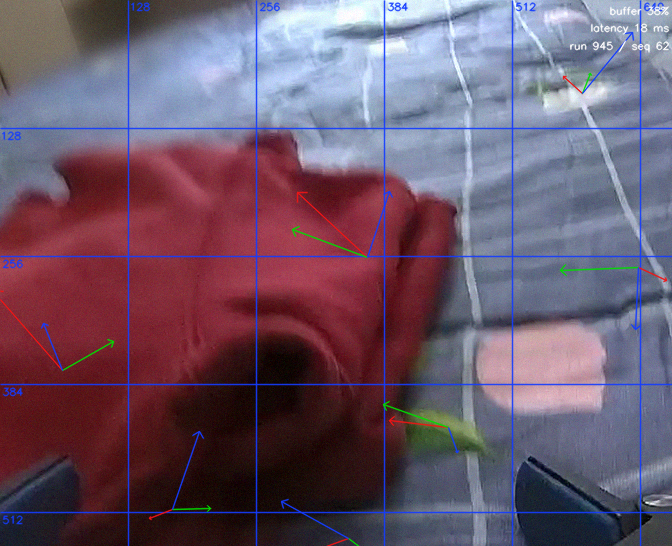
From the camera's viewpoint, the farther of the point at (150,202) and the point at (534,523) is the point at (150,202).
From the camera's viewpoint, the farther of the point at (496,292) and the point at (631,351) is the point at (496,292).
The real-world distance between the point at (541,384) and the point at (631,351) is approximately 31 mm.
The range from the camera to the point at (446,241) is 244 mm.
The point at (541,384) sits 185 mm from the camera.
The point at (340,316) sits 178 mm from the camera.
